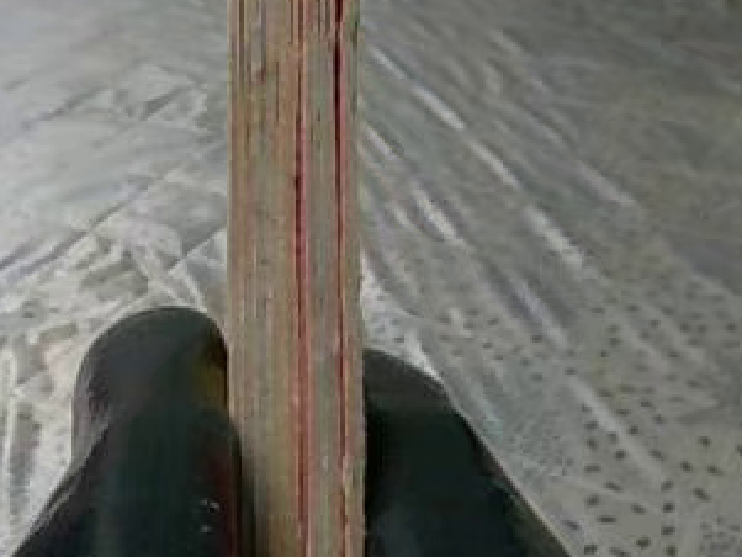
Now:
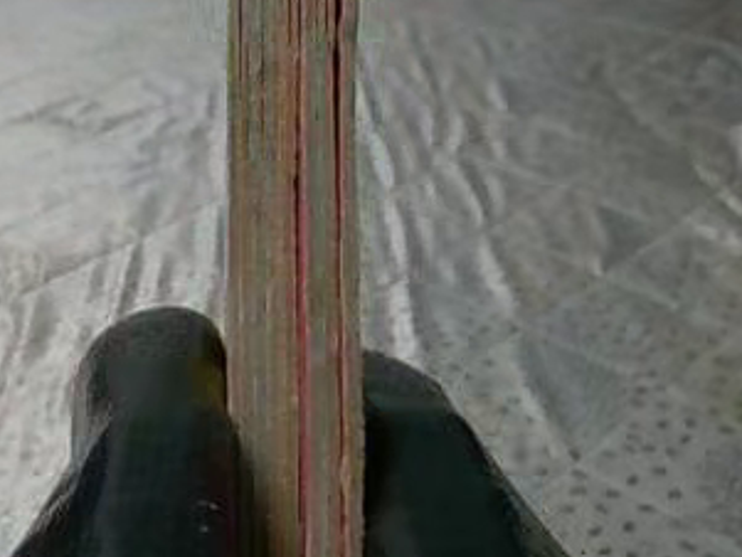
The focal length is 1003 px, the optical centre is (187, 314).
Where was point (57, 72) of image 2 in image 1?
[63, 67]
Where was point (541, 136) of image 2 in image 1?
[570, 71]
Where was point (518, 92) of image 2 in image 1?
[524, 37]
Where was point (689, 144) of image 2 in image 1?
[697, 62]
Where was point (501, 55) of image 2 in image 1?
[487, 7]
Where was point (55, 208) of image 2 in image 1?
[146, 188]
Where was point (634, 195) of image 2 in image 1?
[680, 108]
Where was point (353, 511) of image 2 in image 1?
on the gripper
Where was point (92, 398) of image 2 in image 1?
on the gripper
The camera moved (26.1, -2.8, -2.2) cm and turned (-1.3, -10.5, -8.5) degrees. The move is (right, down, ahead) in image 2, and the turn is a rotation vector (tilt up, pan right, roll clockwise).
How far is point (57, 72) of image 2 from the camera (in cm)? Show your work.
In image 1: (63, 67)
Lens distortion: small
Without the rotation = (63, 67) rotated by (1.3, 10.5, 8.5) degrees = (286, 41)
Disparity in x = 286 - 57 = 229 px
Pixels from centre = 286 - 187 = 99 px
Depth = (focal length * move right - pixels from centre * move ahead) / disparity = (1003 * 26.1 - 99 * (-2.2)) / 229 = (26178.3 - (-217.8)) / 229 = 26396.1 / 229 = 115.3 cm
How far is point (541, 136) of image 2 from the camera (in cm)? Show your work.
In image 1: (570, 71)
Lens distortion: small
Without the rotation = (570, 71) rotated by (1.3, 10.5, 8.5) degrees = (840, 102)
Disparity in x = 840 - 541 = 299 px
Pixels from centre = 840 - 187 = 653 px
Depth = (focal length * move right - pixels from centre * move ahead) / disparity = (1003 * 26.1 - 653 * (-2.2)) / 299 = (26178.3 - (-1436.6)) / 299 = 27614.9 / 299 = 92.4 cm
